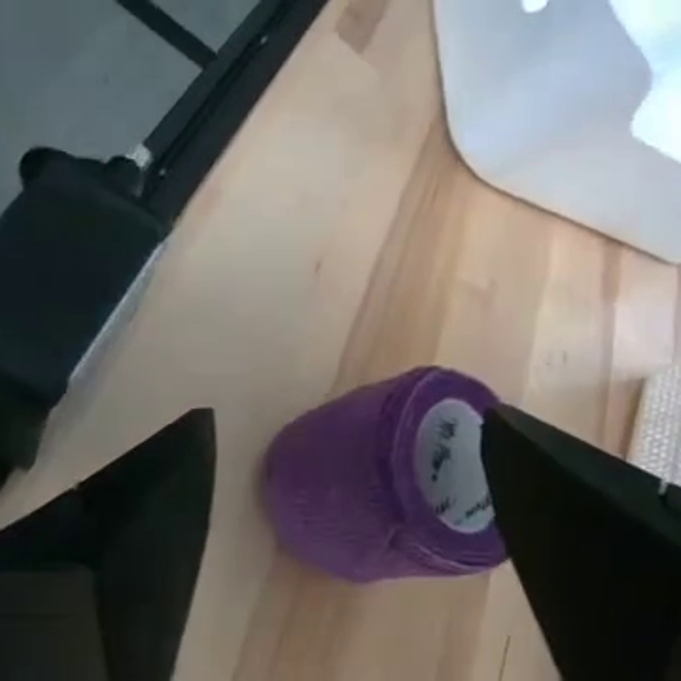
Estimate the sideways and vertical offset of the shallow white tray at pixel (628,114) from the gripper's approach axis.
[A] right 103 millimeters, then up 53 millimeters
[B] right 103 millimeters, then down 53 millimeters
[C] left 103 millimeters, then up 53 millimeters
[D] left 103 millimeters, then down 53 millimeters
A
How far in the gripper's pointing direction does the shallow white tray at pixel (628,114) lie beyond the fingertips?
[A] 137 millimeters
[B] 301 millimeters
A
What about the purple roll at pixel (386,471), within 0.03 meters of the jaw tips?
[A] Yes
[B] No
A
